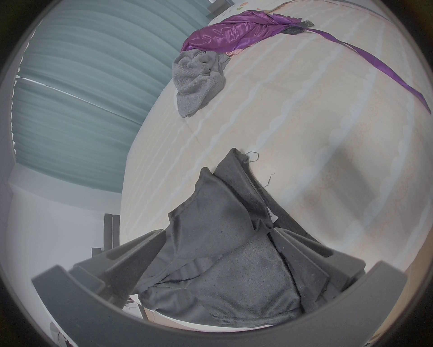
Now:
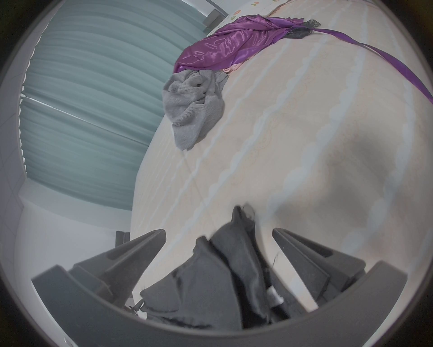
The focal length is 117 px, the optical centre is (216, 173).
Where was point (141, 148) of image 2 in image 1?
[135, 128]
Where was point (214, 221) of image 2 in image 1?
[214, 162]
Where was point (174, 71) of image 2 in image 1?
[184, 49]
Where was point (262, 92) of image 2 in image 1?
[257, 70]
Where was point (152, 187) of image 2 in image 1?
[149, 157]
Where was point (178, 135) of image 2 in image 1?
[182, 103]
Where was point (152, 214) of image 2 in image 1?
[148, 180]
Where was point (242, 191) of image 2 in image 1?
[239, 135]
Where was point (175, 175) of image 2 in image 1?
[177, 138]
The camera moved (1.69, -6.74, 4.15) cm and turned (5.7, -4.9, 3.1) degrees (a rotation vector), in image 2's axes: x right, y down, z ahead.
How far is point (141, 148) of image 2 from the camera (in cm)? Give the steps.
In image 1: (135, 128)
Lens distortion: too large to triangulate
Estimated depth ~ 140.9 cm
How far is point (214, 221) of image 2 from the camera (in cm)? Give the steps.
In image 1: (214, 162)
Lens distortion: small
With the camera's turn undone = (214, 162) rotated by (-5.7, 4.9, -3.1) degrees = (224, 174)
Disparity in y = 174 - 221 = -47 px
Pixels from centre = 174 - 173 = 1 px
Depth = (focal length * move down - pixels from centre * move ahead) / disparity = (117 * (-6.74) - 1 * 4.15) / (-47) = (-788.58 - 4.15) / (-47) = -792.73 / (-47) = 16.9 cm
